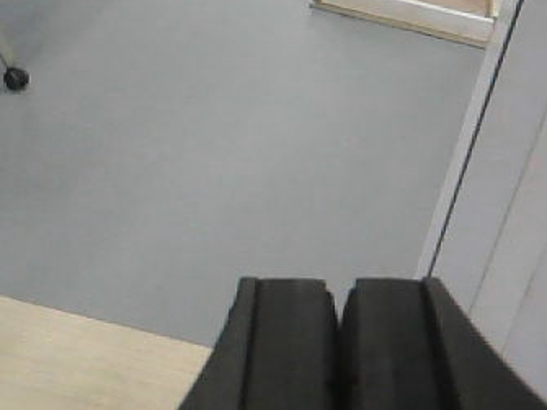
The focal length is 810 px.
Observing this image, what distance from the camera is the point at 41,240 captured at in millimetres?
1665

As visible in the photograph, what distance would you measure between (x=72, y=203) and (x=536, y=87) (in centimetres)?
145.6

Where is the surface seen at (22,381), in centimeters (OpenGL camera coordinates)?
(-40.8, -28.4, -140.2)

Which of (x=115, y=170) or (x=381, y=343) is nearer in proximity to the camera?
(x=381, y=343)

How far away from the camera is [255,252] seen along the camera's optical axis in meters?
1.71

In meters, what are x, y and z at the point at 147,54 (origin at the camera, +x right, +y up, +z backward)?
(-0.360, 0.430, -2.303)

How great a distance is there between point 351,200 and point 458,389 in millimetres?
1813

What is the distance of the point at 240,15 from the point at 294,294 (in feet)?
8.37

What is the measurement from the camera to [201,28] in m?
2.47

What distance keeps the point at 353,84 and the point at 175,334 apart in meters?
1.08

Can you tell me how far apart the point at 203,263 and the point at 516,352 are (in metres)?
1.16

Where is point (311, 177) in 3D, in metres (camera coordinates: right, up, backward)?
(0.088, 0.067, -1.939)

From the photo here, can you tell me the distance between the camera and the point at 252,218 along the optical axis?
5.887 feet

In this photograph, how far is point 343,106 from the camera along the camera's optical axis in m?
2.21

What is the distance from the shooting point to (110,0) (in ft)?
8.33

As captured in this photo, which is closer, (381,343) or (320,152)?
(381,343)

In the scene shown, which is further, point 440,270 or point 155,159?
point 155,159

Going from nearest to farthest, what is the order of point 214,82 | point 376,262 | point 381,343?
point 381,343, point 376,262, point 214,82

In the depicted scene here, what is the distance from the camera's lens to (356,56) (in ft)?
8.09

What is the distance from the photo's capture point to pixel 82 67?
7.203 ft

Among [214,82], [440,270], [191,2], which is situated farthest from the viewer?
[191,2]

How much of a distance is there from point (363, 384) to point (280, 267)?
1597mm

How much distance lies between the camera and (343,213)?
1850 millimetres
